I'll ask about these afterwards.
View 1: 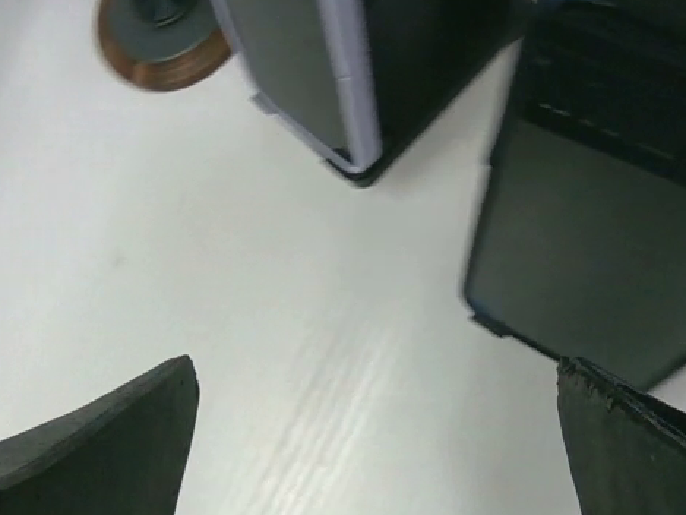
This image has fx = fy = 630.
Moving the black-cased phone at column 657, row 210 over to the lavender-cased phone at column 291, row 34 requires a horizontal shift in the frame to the left.
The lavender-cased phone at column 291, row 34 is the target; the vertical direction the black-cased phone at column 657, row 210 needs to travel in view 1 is up.
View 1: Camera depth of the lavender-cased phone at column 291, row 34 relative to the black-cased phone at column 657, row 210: farther.
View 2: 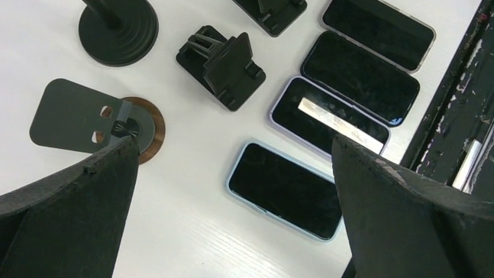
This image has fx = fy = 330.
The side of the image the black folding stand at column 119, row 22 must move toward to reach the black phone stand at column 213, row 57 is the right.
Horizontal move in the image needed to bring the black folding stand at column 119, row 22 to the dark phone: right.
